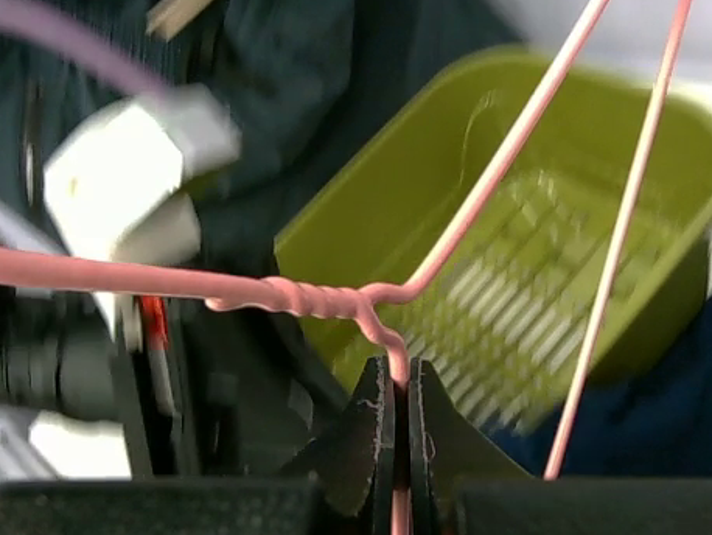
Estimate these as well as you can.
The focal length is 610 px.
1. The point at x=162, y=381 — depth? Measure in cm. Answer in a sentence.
Seen from the camera, the point at x=162, y=381 lies at a depth of 21.6 centimetres.
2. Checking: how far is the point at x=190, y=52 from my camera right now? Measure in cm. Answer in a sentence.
The z-distance from the camera to the point at x=190, y=52 is 52.2 centimetres.
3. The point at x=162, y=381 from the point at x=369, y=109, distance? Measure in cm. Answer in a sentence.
The distance separating the point at x=162, y=381 and the point at x=369, y=109 is roughly 43.8 centimetres.
